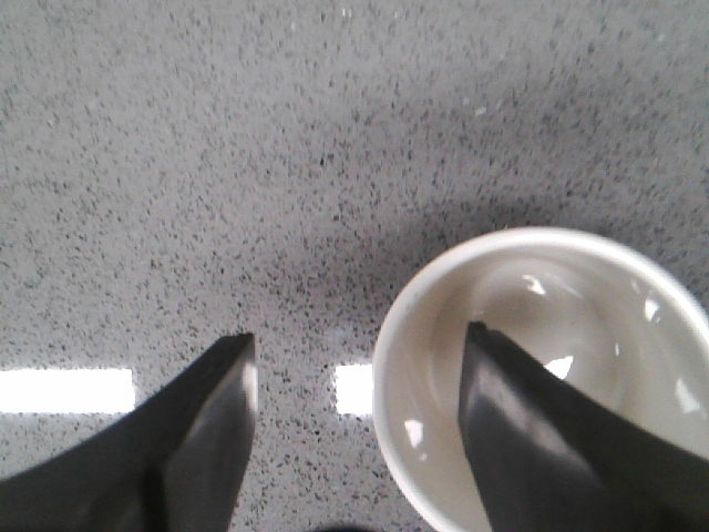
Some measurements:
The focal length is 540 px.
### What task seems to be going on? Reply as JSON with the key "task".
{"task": "reaching to grasp a cream-coloured container"}

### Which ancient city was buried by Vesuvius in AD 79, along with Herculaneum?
Pompeii

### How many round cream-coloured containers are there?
There is one round cream-coloured container.

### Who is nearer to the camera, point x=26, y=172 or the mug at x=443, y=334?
The mug at x=443, y=334

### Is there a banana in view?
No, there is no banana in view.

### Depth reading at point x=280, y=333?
0.259 m

